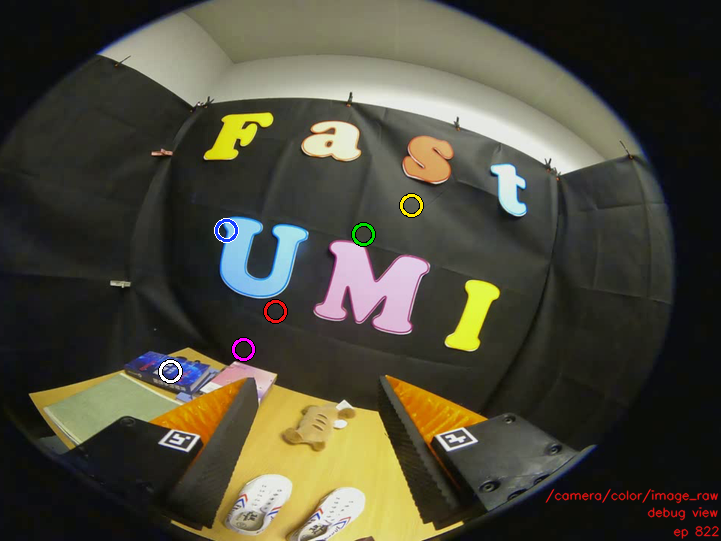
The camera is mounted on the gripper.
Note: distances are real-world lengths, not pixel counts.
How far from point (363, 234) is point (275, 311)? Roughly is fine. 474 mm
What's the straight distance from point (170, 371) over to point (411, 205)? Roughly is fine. 1076 mm
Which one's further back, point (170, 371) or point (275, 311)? point (275, 311)
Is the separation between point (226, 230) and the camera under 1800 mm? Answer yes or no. yes
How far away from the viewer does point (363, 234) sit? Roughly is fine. 888 mm
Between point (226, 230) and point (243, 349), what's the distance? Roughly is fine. 583 mm
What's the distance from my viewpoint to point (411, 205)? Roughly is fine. 888 mm
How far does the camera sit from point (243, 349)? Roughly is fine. 902 mm
